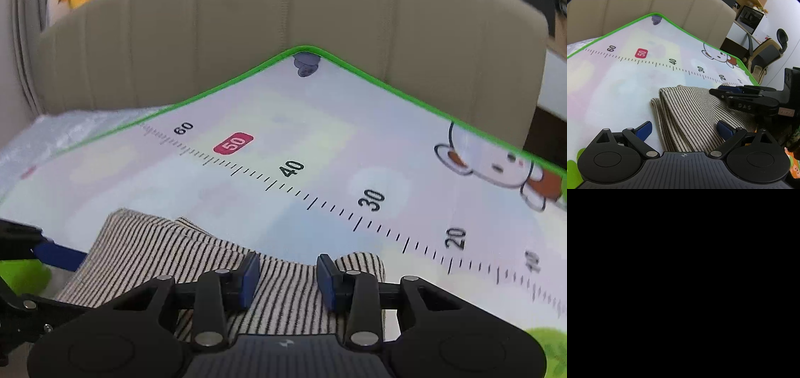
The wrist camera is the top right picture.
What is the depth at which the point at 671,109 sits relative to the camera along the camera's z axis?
0.13 meters

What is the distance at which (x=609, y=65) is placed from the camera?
0.673 ft

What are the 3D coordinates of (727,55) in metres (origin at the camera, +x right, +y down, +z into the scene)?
(0.253, -0.239, 0.560)

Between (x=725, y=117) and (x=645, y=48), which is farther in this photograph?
(x=645, y=48)

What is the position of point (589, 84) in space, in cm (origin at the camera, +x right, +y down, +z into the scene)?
(-18.0, -2.2, 15.1)

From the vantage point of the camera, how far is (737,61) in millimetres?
576

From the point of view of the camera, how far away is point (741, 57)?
83.4 centimetres

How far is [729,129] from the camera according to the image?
10.2 cm

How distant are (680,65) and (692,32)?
292 mm

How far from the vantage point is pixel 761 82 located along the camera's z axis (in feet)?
3.27

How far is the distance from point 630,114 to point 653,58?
0.19 m

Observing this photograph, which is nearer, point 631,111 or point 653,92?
point 631,111

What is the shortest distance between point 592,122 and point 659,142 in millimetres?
109

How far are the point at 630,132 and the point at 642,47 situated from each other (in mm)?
304

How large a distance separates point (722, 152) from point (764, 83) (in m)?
1.43

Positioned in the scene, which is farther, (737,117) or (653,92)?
(653,92)

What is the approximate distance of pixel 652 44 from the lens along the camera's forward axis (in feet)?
1.10

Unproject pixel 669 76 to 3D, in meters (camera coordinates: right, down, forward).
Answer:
(-0.033, -0.051, 0.265)

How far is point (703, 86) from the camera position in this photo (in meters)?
0.30

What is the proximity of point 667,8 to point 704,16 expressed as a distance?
19.6 centimetres

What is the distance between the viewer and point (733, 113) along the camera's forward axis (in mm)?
159

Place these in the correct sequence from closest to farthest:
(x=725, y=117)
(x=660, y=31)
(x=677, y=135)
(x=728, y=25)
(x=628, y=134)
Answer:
(x=628, y=134), (x=677, y=135), (x=725, y=117), (x=660, y=31), (x=728, y=25)

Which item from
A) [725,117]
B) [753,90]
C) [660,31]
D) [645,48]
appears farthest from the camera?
[660,31]
